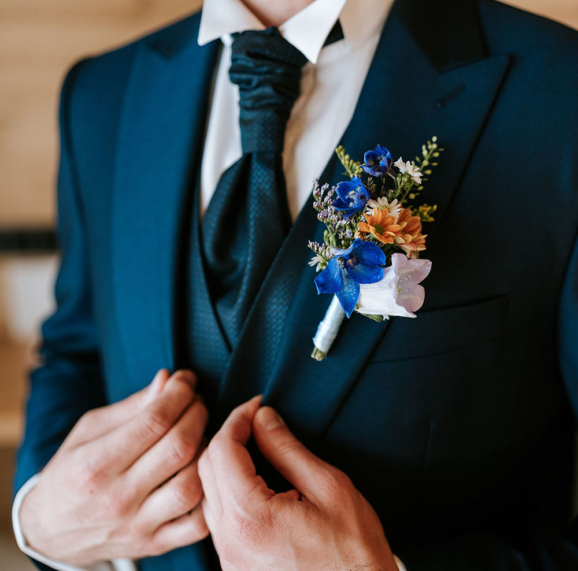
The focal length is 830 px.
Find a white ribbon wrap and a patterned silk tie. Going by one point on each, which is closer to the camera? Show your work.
White ribbon wrap: pixel (329, 326), depth ≈ 61.2 cm
Patterned silk tie: pixel (252, 178), depth ≈ 67.8 cm
Comparison: 61.2 < 67.8
Closer to the camera: white ribbon wrap
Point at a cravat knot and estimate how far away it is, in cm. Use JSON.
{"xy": [265, 86], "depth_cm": 66.5}
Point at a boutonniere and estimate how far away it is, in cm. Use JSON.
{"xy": [373, 239], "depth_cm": 55.3}
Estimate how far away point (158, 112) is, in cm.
73.5
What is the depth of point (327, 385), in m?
0.65
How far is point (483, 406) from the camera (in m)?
0.68
